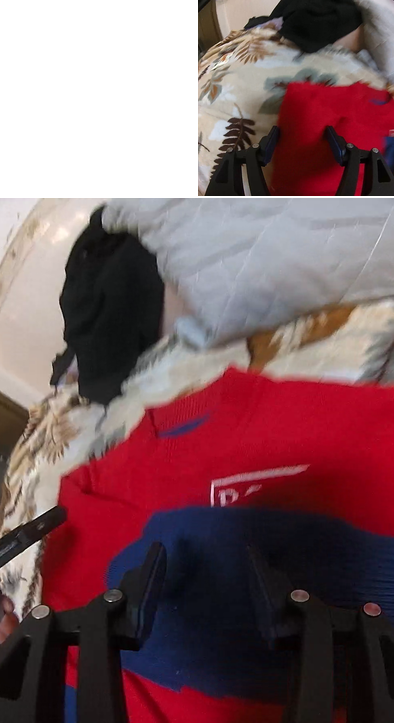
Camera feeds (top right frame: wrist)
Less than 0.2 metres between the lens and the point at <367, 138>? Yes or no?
yes

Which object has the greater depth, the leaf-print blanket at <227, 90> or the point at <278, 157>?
the leaf-print blanket at <227, 90>

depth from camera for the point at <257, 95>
approximately 16.4 centimetres

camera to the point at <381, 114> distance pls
approximately 12.9 centimetres

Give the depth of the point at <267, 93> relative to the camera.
approximately 16.5 centimetres

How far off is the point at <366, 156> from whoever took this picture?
approximately 5.2 centimetres

